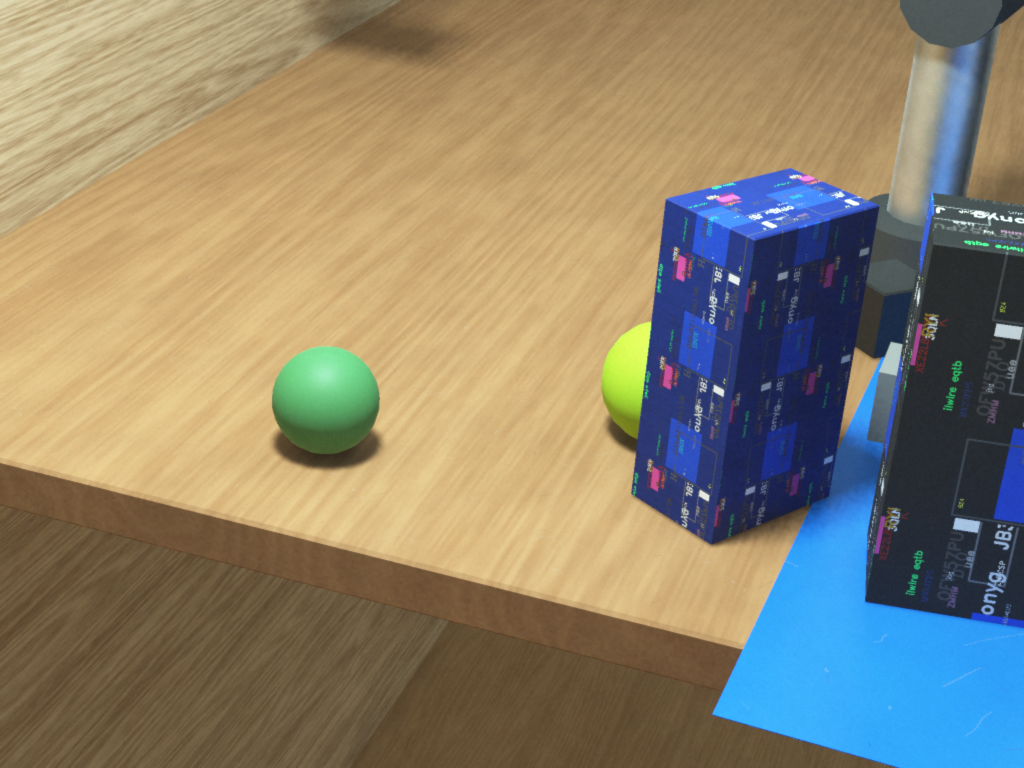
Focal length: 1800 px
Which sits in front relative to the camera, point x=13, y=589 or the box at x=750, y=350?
box at x=750, y=350

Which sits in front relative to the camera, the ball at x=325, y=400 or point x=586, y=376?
ball at x=325, y=400

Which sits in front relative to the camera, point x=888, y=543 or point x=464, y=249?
point x=888, y=543

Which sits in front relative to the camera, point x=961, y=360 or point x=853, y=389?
point x=961, y=360

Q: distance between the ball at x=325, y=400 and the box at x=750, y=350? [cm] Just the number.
22.4

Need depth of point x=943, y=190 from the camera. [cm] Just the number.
123.2

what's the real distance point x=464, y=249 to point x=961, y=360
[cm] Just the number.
49.4

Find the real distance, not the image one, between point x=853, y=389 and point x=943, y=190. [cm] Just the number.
21.5

